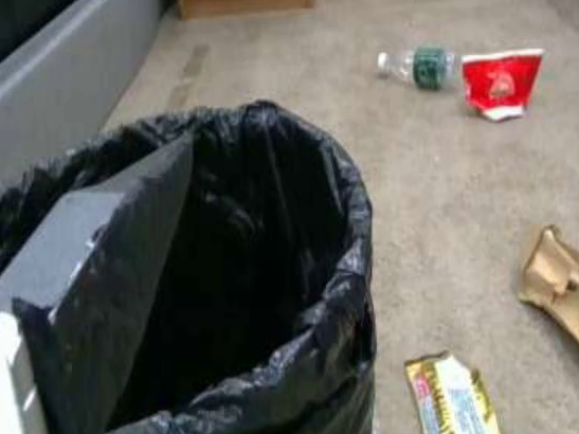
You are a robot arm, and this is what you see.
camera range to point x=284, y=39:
1.359 meters.
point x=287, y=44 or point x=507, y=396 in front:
Point x=507, y=396.
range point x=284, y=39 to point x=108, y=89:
0.460 meters.
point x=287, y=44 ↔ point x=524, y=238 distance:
0.797 meters.
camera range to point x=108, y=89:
1.118 meters.
